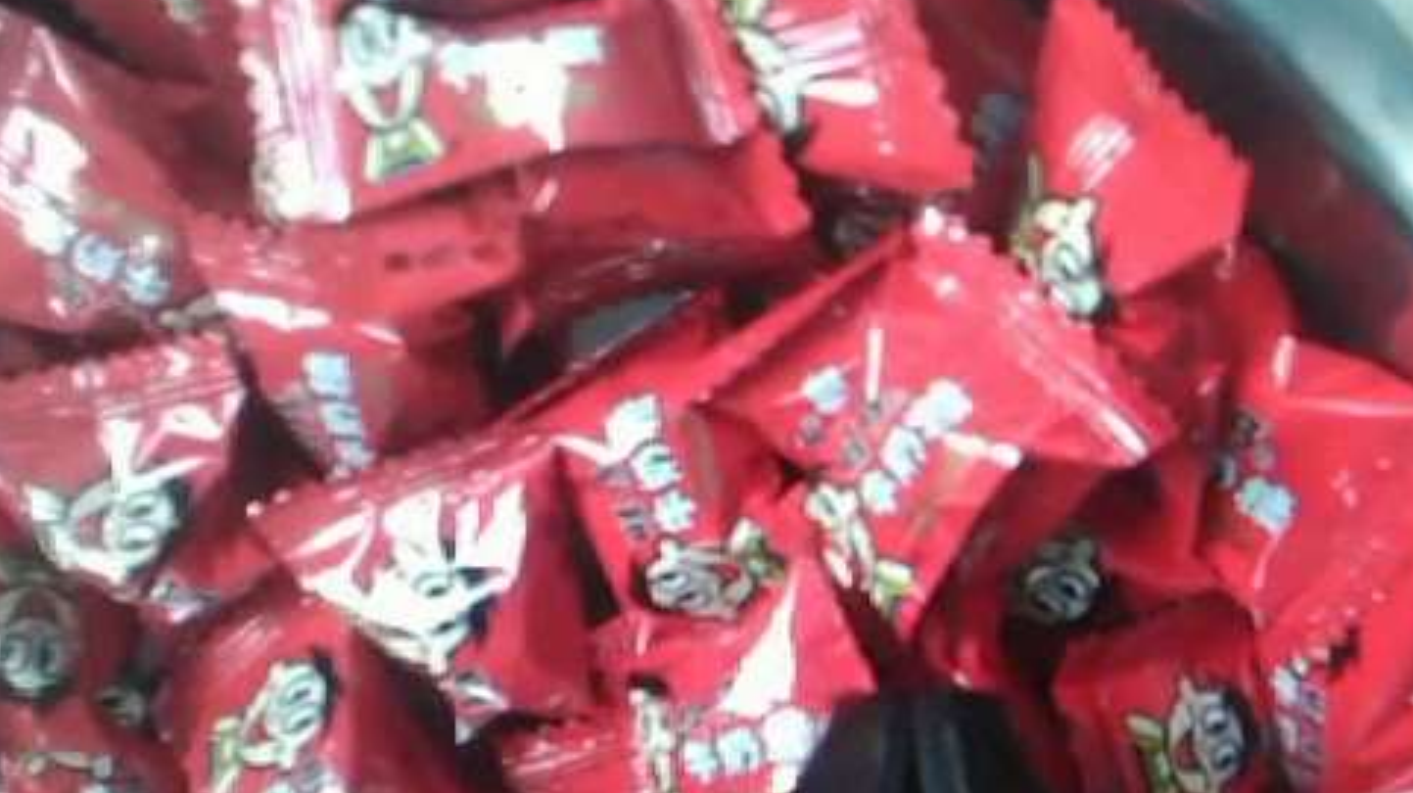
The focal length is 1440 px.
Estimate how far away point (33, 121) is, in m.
0.14
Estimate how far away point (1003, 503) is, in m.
0.12
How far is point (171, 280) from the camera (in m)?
0.14
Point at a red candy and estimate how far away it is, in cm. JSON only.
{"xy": [439, 550], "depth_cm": 14.0}
